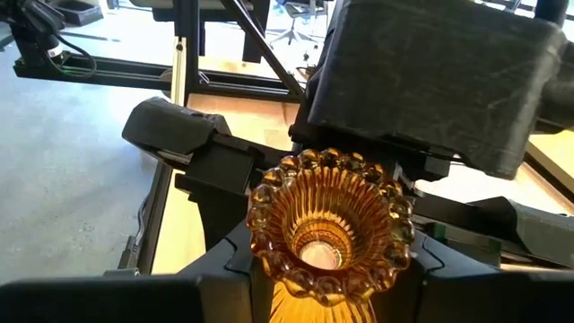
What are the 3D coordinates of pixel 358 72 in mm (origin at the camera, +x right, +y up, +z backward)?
(15, 21, -68)

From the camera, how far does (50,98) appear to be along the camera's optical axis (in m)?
1.798

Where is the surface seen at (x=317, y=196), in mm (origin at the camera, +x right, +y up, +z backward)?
(6, -9, -72)

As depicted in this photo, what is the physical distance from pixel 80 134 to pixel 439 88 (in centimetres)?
196.5

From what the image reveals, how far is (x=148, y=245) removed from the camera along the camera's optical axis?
31.8 cm

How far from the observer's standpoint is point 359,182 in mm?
71

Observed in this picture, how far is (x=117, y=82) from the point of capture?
0.552 meters

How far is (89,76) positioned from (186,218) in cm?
38.2

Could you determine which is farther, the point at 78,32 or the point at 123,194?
the point at 78,32

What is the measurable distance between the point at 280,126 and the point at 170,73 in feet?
0.779

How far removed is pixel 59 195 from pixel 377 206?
163.8cm

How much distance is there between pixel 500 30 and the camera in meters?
0.064

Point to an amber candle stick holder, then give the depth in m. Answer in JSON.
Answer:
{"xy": [330, 224], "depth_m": 0.073}

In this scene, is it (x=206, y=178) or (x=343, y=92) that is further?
(x=206, y=178)

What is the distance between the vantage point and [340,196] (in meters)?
0.072

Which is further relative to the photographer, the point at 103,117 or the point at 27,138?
the point at 103,117

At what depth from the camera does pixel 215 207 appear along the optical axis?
4.45 inches

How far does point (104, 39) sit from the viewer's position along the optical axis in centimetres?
245.7
